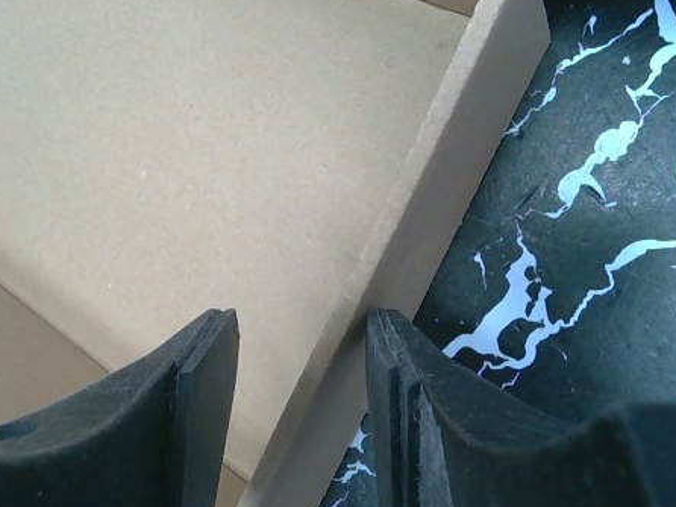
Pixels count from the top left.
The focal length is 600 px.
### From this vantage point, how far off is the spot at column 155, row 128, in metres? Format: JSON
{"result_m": 0.231}

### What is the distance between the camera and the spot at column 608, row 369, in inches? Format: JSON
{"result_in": 6.8}

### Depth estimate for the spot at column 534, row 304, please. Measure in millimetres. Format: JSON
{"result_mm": 180}

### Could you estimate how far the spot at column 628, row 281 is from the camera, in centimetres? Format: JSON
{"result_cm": 16.9}

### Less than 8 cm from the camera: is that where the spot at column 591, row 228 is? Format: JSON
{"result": false}

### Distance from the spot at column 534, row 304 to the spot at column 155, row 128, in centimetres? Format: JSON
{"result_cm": 15.4}

